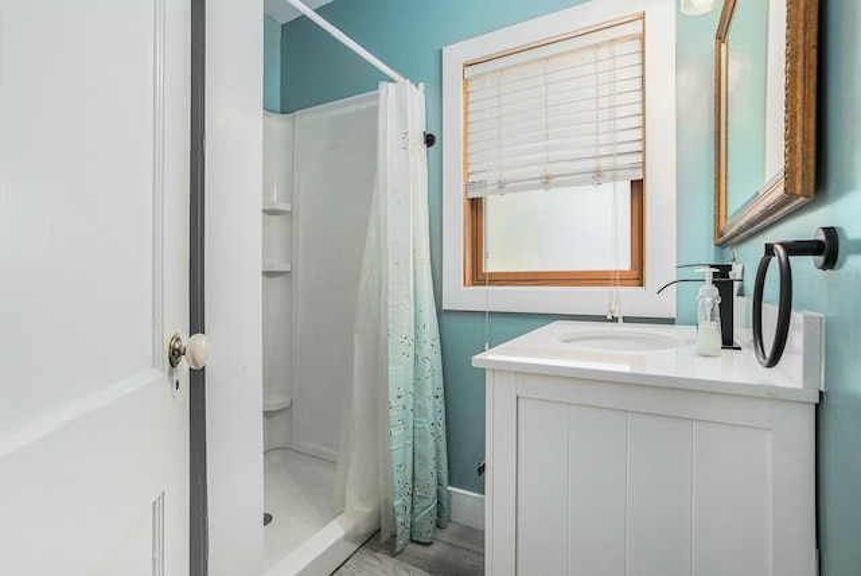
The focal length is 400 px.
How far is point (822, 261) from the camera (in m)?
0.53
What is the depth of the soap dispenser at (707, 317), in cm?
89.2
